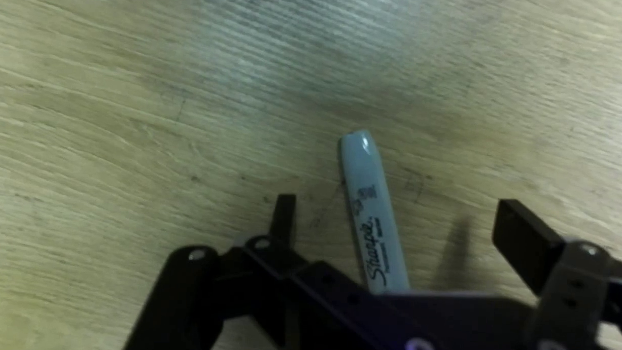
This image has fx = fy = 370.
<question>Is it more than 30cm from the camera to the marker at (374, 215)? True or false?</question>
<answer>False</answer>
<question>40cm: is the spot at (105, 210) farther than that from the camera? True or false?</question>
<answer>False</answer>
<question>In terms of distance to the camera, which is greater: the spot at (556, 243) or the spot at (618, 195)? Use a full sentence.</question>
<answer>Of the spot at (556, 243) and the spot at (618, 195), the more remote from the camera is the spot at (618, 195).</answer>
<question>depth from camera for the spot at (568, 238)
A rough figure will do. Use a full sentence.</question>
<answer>Looking through the camera, the spot at (568, 238) is about 20cm away.</answer>
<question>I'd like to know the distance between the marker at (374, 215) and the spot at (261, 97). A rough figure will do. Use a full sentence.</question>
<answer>Measured in 3D, the distance from the marker at (374, 215) to the spot at (261, 97) is 8cm.</answer>
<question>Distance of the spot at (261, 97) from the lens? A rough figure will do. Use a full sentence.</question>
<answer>The spot at (261, 97) appears at a camera distance of 18cm.</answer>
